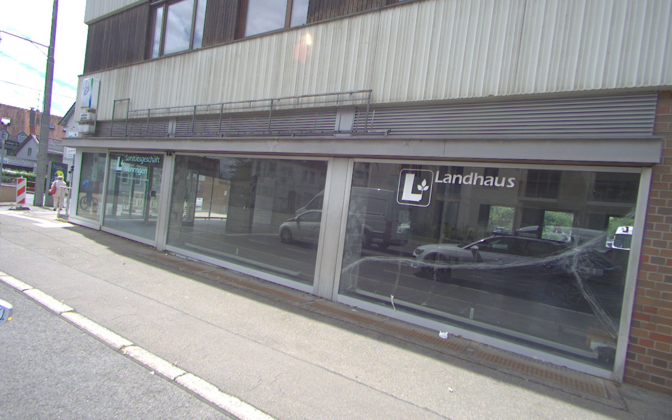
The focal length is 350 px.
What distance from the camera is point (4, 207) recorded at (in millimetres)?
16436

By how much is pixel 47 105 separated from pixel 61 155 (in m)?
29.3

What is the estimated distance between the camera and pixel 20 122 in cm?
6246

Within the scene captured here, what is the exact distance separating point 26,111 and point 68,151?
35777 millimetres

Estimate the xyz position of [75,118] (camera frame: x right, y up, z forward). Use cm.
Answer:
(-3155, 1168, 4163)

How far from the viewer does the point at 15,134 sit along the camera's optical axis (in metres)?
60.4

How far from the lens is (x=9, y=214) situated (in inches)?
485

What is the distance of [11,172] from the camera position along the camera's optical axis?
1330 inches

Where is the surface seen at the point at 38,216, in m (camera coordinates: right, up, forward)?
(-10.57, 0.09, 12.20)

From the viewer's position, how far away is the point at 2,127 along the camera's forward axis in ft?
196

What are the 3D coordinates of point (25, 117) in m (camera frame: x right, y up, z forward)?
(-57.51, 18.12, 63.62)

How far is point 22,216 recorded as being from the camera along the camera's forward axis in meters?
11.8

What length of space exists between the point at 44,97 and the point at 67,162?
2818 cm

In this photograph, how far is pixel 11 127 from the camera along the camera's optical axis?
199 ft

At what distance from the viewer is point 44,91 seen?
1922 centimetres
